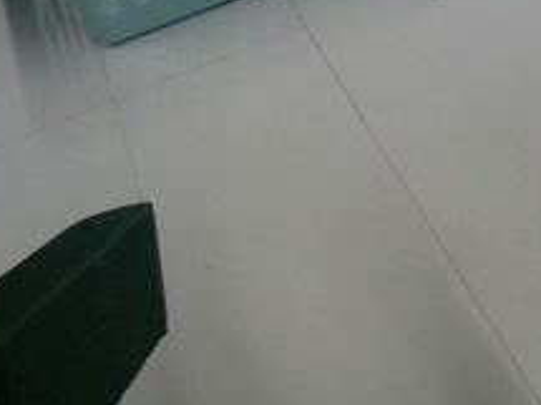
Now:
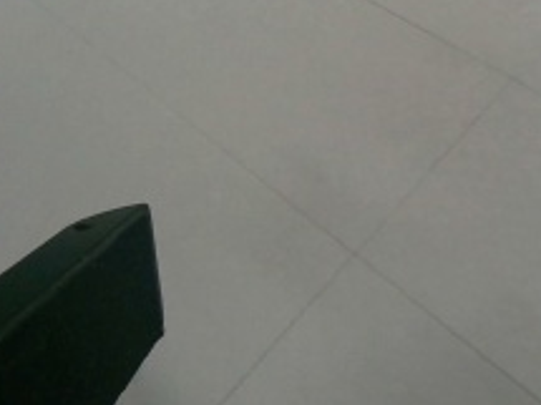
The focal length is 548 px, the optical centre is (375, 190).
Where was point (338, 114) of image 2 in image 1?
out of view
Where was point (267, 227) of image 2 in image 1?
out of view
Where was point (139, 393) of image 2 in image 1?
out of view
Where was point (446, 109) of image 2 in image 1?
out of view
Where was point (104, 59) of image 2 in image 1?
out of view
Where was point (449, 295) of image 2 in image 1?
out of view
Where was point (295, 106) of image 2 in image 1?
out of view
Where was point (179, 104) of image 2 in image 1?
out of view
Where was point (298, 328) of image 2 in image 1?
out of view
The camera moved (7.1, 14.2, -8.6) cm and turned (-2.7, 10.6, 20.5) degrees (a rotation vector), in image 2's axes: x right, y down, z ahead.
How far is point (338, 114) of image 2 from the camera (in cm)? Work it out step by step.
Match in image 1: out of view, so can't triangulate
Estimated depth ≈ 21.1 cm
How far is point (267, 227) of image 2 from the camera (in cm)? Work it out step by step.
Match in image 1: out of view, so can't triangulate
Estimated depth ≈ 19.2 cm
